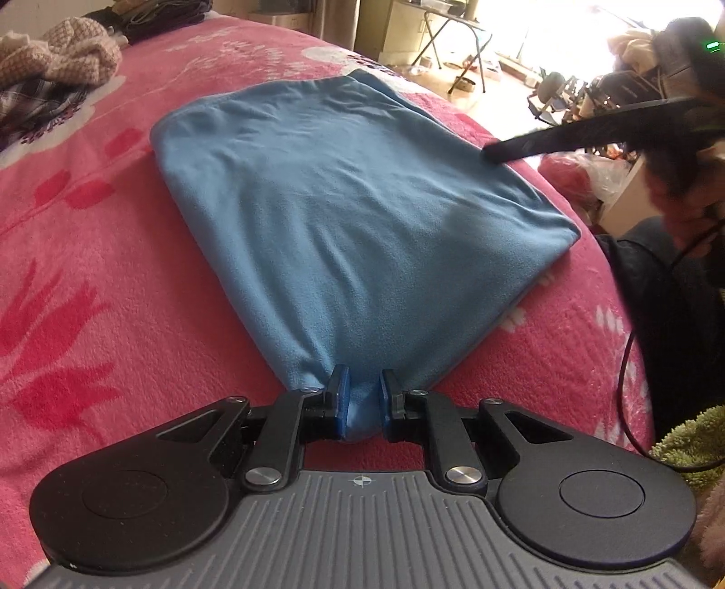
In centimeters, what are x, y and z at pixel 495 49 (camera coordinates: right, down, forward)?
(103.6, -196.1, 197.2)

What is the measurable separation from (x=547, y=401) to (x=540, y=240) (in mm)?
109

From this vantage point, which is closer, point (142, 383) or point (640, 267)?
point (142, 383)

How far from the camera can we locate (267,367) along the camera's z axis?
6.10 inches

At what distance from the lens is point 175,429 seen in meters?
0.073

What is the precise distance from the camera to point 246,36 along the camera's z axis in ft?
1.379

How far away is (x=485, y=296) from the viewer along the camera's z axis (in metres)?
0.182

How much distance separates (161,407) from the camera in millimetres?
135

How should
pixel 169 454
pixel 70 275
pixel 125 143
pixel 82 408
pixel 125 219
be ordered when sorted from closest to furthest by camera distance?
pixel 169 454, pixel 82 408, pixel 70 275, pixel 125 219, pixel 125 143

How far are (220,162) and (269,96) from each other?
101 mm

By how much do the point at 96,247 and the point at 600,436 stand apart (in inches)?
13.56

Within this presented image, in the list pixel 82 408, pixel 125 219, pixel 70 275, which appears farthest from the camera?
pixel 125 219

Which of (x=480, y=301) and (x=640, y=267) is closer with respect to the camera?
(x=480, y=301)

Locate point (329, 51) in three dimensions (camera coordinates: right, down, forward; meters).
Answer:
(-0.048, -0.358, 0.392)

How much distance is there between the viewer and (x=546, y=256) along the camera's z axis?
202 mm

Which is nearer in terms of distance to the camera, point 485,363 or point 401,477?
point 401,477

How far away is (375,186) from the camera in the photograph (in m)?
0.210

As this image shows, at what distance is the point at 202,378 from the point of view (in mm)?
147

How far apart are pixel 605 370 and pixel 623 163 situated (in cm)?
139.9

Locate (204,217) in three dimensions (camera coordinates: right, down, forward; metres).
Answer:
(-0.092, -0.048, 0.179)

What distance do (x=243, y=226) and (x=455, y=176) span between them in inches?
6.10

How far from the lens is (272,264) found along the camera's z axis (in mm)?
170

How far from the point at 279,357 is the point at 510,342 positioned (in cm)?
12.7
